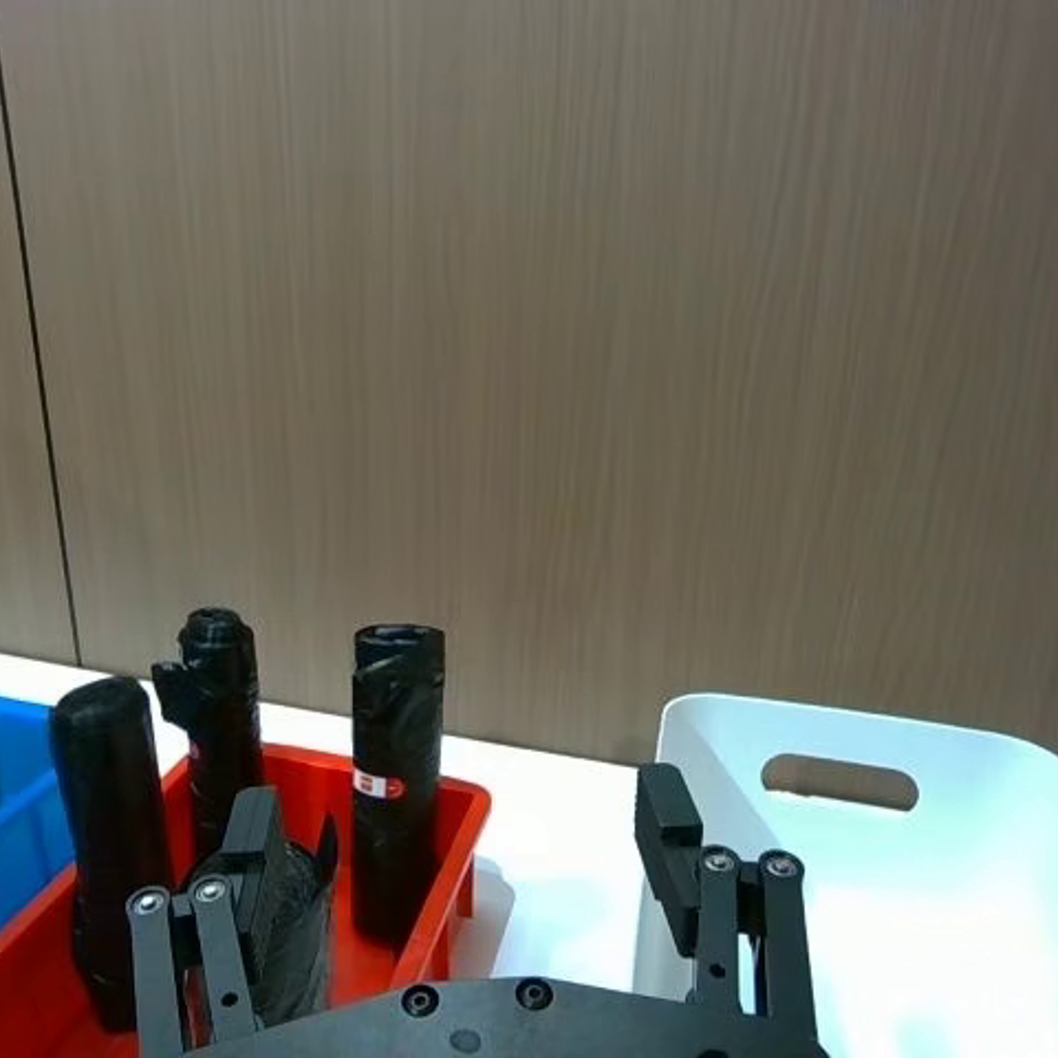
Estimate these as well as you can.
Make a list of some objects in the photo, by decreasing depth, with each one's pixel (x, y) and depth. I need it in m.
1. black wrapped bottle: [210, 693]; 0.442 m
2. black wrapped bottle: [397, 677]; 0.414 m
3. black wrapped bottle: [102, 746]; 0.355 m
4. black wrapped bottle: [287, 948]; 0.227 m

